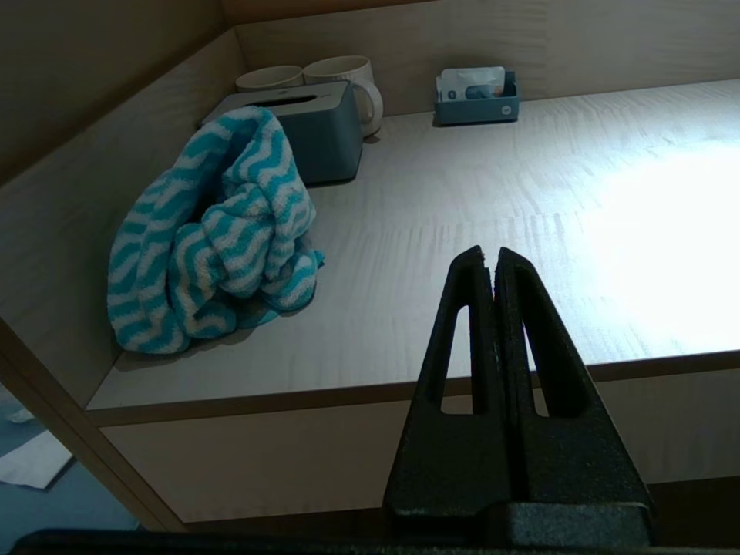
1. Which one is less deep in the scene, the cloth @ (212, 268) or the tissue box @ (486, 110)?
It's the cloth.
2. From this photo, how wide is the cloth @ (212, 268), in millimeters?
The cloth @ (212, 268): about 153 millimeters.
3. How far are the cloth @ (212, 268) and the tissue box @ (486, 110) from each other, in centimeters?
Roughly 44.5 centimeters in a straight line.
